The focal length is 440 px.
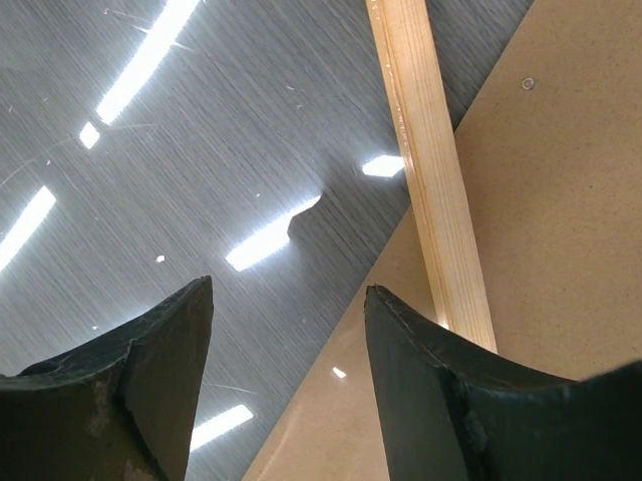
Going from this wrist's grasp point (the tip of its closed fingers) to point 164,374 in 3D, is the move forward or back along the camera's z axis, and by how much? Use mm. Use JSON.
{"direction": "back", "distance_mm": 56}

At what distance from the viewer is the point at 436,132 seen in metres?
0.171

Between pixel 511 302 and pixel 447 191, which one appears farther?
pixel 511 302

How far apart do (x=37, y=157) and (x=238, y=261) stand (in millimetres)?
125

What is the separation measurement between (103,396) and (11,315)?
0.242 m

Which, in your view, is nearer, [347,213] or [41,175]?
[347,213]

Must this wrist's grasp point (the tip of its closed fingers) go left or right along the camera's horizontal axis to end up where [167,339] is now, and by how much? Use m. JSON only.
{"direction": "left", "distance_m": 0.022}

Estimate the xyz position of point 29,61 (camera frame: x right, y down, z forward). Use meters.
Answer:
(-0.151, -0.093, 0.214)

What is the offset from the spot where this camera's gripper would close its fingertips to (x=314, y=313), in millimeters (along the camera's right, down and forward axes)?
(9, 19, 66)

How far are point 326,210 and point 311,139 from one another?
3.3 centimetres

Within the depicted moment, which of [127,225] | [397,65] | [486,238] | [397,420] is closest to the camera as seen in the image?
[397,420]

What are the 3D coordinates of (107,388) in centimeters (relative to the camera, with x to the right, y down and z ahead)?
(-3.3, 2.3, 6.5)

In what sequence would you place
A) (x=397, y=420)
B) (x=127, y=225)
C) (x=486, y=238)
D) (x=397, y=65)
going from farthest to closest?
(x=127, y=225) > (x=486, y=238) > (x=397, y=65) > (x=397, y=420)

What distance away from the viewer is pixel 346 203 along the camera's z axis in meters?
0.202

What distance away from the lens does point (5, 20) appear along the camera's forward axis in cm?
21.2

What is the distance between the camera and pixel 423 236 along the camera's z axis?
185mm

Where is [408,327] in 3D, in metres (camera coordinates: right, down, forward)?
(0.020, 0.020, 0.102)

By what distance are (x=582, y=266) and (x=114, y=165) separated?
0.734 feet

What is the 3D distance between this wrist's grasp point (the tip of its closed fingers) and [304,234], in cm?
6.3

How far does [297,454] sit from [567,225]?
0.566 feet

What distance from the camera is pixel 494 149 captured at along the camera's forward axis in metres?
0.184

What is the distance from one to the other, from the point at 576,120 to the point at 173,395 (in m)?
0.178

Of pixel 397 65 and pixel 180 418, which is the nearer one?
pixel 180 418

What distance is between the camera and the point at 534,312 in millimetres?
195

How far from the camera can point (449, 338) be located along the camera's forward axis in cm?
9.7

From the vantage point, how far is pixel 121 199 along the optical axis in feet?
0.725

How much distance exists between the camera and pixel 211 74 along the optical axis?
20.0 cm
